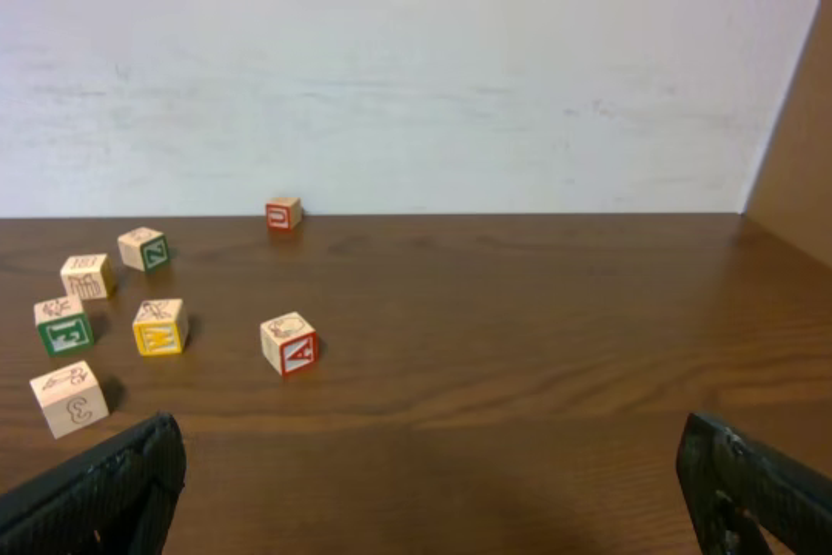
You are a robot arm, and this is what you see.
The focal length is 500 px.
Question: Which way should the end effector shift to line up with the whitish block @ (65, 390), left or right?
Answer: Left, as far as I can tell.

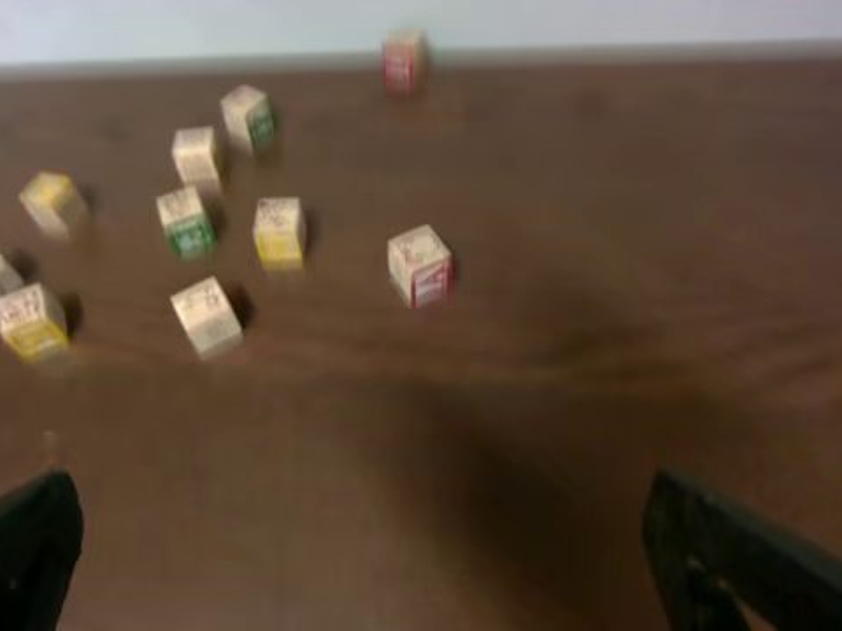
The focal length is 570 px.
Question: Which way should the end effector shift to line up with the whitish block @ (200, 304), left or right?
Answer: Left, as far as I can tell.

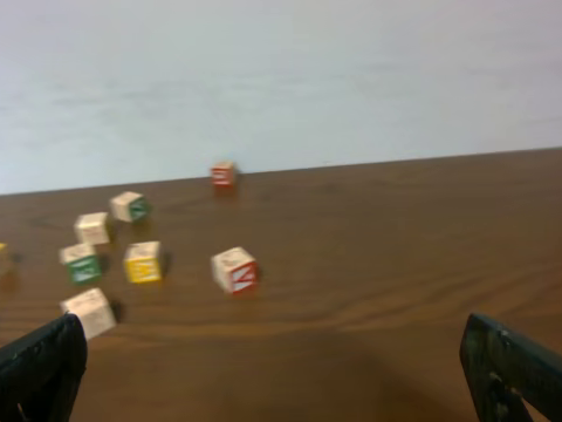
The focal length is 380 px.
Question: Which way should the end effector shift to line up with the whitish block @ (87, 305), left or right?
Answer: Left, as far as I can tell.

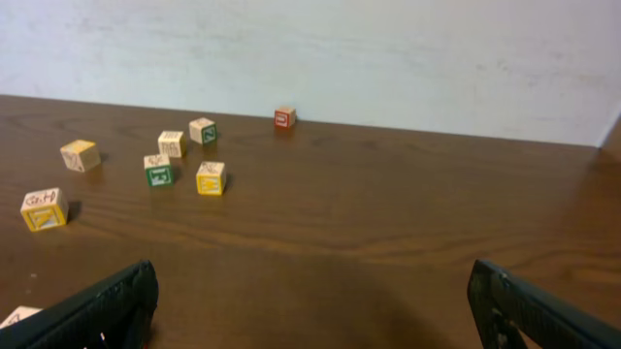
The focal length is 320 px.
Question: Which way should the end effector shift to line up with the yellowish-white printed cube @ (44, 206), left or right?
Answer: Left, as far as I can tell.

